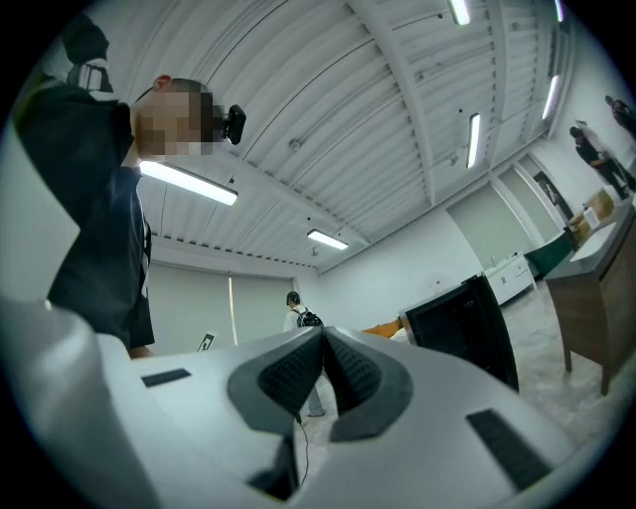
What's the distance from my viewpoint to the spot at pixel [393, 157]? About 185cm.
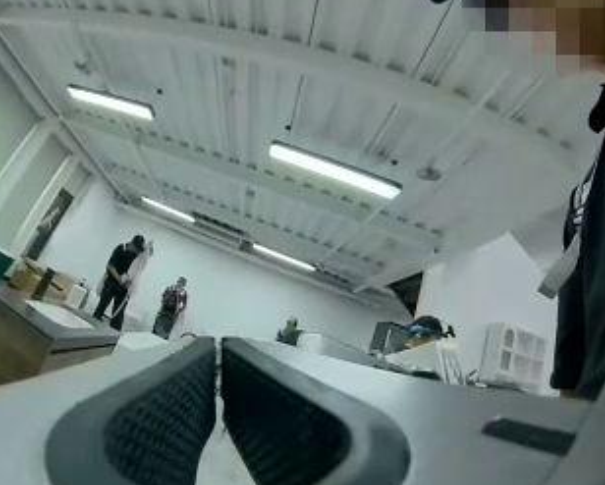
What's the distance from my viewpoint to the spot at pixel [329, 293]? About 535cm.
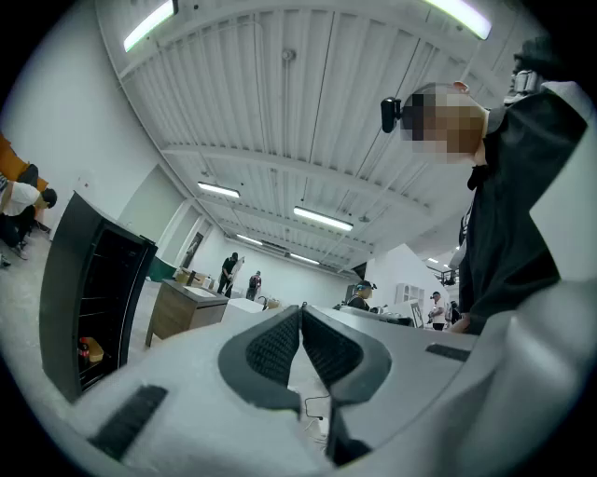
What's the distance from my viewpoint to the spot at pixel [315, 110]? About 121cm.
